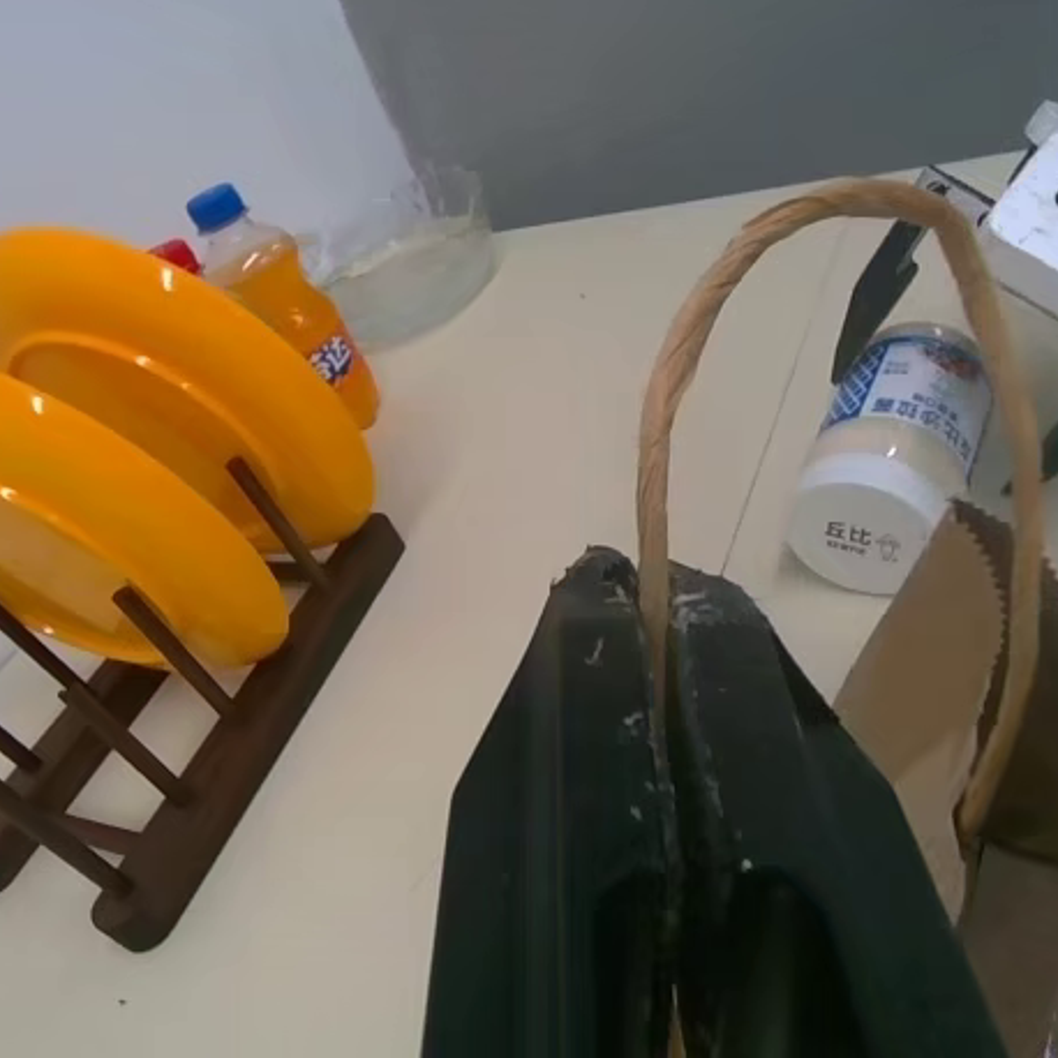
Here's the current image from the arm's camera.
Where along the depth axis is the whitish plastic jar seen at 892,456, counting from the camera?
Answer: ~12.1 in
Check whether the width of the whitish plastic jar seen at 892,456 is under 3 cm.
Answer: no
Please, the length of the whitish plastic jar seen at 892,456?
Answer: ~4.0 in
